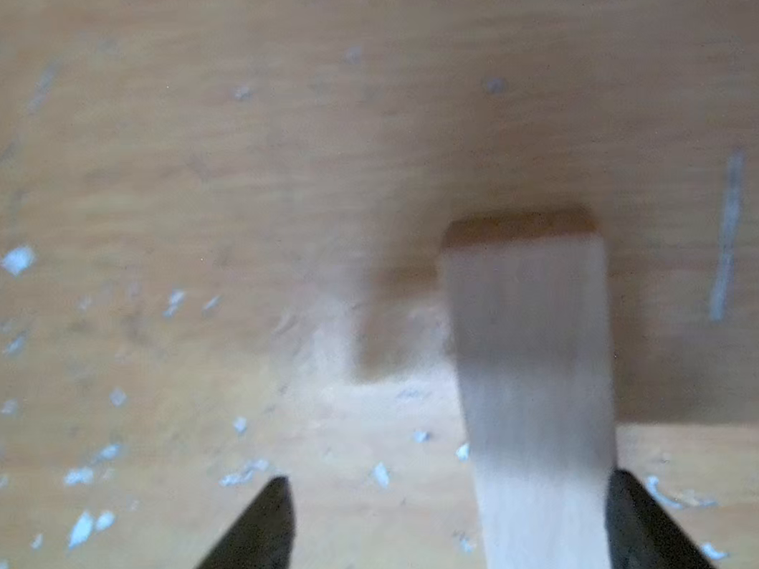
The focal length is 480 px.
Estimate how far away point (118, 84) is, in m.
0.099
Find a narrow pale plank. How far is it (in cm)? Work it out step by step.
Pixel: (556, 345)
Endpoints: (467, 431), (614, 420)
Size in pixels = sqrt((614 - 467)**2 + (431 - 420)**2) = 147 px
Physical size ~ 2.8 cm
Distance = focal length * physical size / size in pixels = 480 * 2.8 / 147 = 9.1 cm
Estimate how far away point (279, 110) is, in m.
0.096
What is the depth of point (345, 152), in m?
0.097
